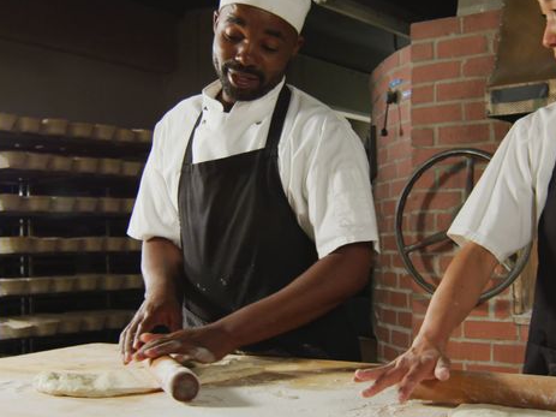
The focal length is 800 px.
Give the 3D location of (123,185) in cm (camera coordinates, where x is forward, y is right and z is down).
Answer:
(500, -92, -13)

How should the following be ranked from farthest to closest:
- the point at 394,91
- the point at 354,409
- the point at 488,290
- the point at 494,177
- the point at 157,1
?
the point at 157,1, the point at 394,91, the point at 488,290, the point at 494,177, the point at 354,409

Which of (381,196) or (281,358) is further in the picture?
(381,196)

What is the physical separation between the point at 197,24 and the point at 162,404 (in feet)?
20.3

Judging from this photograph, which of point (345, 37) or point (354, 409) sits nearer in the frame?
point (354, 409)

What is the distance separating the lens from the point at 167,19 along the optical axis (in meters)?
7.22

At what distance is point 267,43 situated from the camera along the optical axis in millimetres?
2096

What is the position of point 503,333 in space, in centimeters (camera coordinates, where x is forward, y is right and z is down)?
(339, 98, 54)

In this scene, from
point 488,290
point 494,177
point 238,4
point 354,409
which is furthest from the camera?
point 488,290

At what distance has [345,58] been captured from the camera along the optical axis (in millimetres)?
8255

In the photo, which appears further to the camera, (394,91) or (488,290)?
(394,91)

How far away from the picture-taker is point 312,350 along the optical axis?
2.01 meters

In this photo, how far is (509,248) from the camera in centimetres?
169

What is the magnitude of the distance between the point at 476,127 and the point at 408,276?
0.85 m

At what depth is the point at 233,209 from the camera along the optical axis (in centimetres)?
207

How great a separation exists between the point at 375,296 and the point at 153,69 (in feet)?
11.7

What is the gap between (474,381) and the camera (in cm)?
128

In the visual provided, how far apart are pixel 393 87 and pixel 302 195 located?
7.91 feet

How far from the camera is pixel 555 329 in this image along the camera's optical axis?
163 cm

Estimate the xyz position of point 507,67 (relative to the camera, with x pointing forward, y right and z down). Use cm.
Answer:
(304, 88, -54)

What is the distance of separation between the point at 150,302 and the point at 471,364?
6.35 feet

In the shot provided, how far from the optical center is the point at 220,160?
2.11m

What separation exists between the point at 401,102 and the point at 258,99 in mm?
2219
